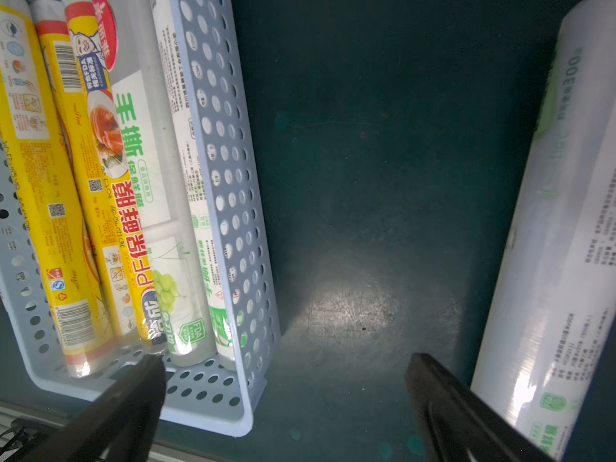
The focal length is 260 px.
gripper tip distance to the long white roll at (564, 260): 15.4 centimetres
